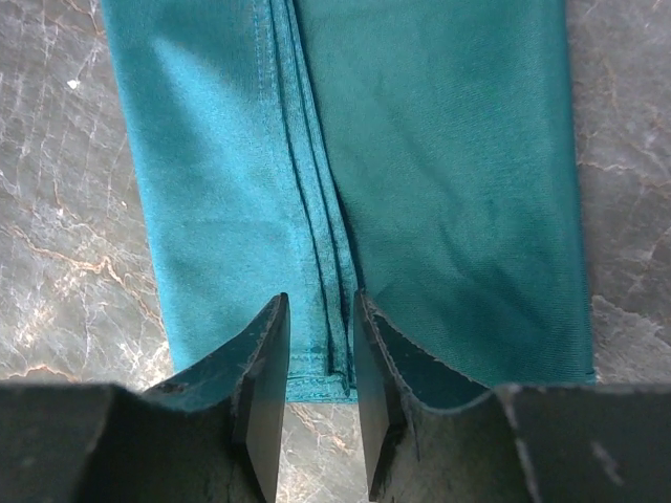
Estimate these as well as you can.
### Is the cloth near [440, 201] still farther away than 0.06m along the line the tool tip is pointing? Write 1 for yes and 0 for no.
0

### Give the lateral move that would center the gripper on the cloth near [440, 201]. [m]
Right: 0.039m

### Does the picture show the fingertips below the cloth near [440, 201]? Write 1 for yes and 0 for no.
1

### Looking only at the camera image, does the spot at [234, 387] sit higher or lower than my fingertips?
Lower

